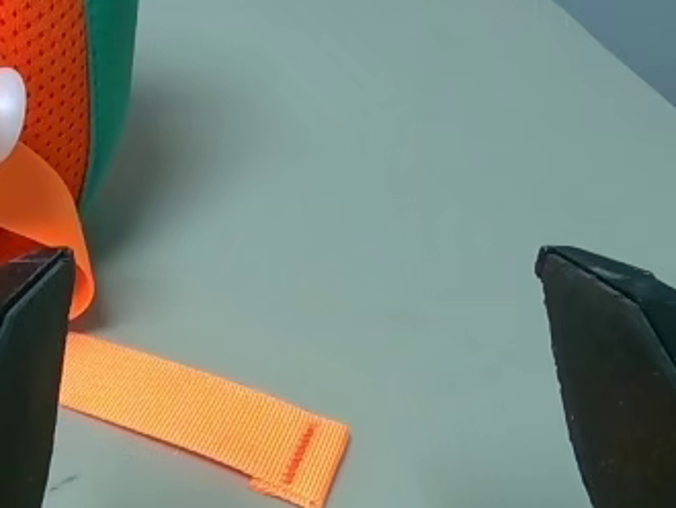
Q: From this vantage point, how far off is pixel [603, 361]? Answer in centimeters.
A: Pixel [603, 361] sits about 11.0cm away.
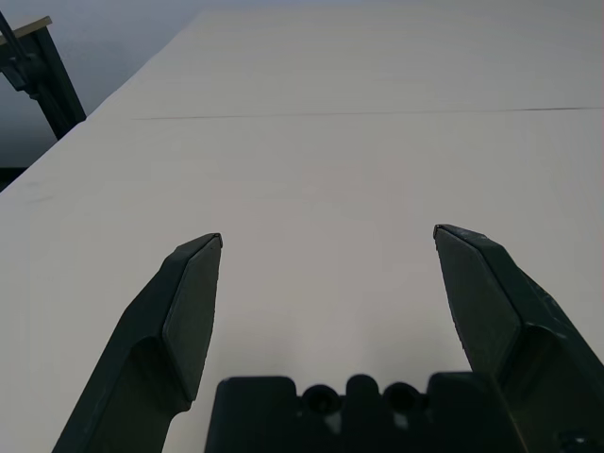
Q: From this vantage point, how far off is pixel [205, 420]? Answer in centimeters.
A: Pixel [205, 420] sits about 16.7cm away.
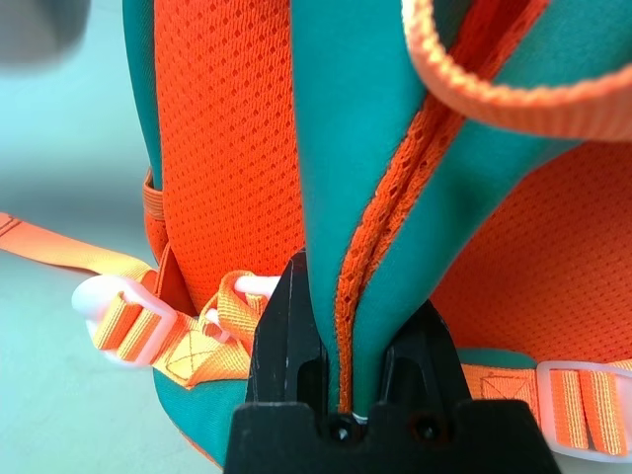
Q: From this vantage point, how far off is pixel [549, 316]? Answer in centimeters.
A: Pixel [549, 316] sits about 11.7cm away.
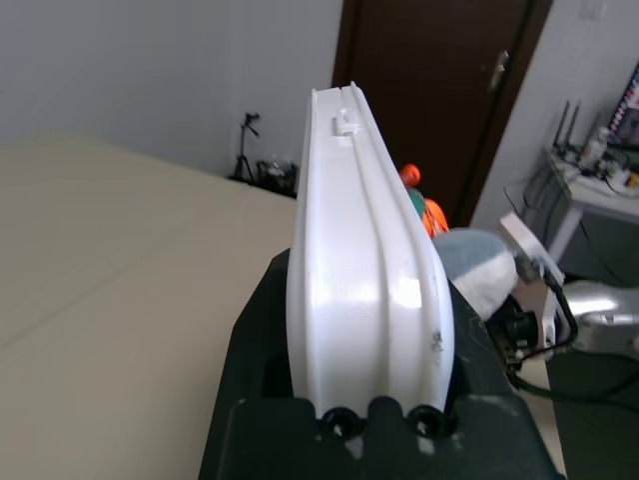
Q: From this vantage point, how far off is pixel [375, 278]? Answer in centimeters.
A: Pixel [375, 278] sits about 7.7cm away.
